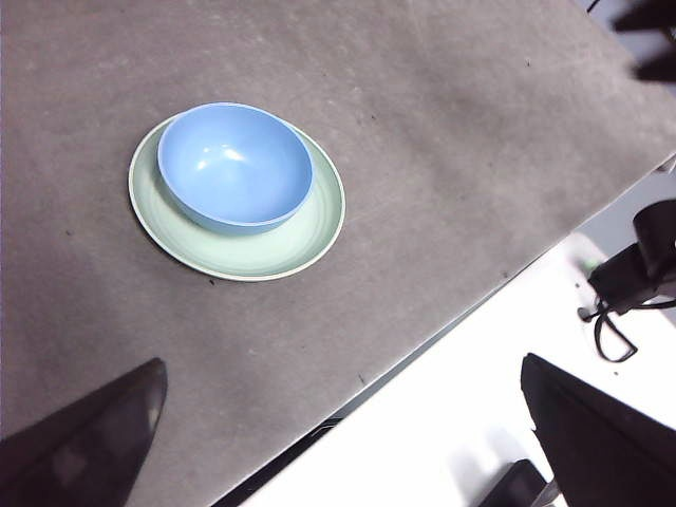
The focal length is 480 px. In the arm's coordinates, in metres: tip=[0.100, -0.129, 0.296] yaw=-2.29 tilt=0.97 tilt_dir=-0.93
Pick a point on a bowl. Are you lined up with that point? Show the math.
Bowl: at (235, 165)
Going straight down, the gripper lands at: (235, 500)
Offset right in the image ≈ -0.041 m
Offset up in the image ≈ 0.296 m
Image right, in the arm's axes = (cos(yaw), sin(yaw)) = (cos(-2.29), sin(-2.29)) = (-0.659, -0.752)
Image up, in the arm's axes = (-sin(yaw), cos(yaw)) = (0.752, -0.659)
Move = offset right × image right + offset up × image up = -0.041 × (-0.659, -0.752) + 0.296 × (0.752, -0.659) = (0.250, -0.164) m
Target = tip + move = (0.100, -0.129) + (0.250, -0.164) = (0.350, -0.293) m
Length of the move = √(0.250² + (-0.164)²) = 0.299 m
Lined up (within 0.02 m)? 0.299 ≥ 0.02, so no
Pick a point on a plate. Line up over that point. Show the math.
Plate: at (276, 241)
Going straight down, the gripper lands at: (235, 500)
Offset right in the image ≈ 0.008 m
Offset up in the image ≈ 0.218 m
Image right, in the arm's axes = (cos(yaw), sin(yaw)) = (cos(-2.29), sin(-2.29)) = (-0.659, -0.752)
Image up, in the arm's axes = (-sin(yaw), cos(yaw)) = (0.752, -0.659)
Move = offset right × image right + offset up × image up = 0.008 × (-0.659, -0.752) + 0.218 × (0.752, -0.659) = (0.159, -0.150) m
Target = tip + move = (0.100, -0.129) + (0.159, -0.150) = (0.259, -0.279) m
Length of the move = √(0.159² + (-0.150)²) = 0.219 m
Lined up before the move (within 0.02 m)? 0.219 ≥ 0.02, so no
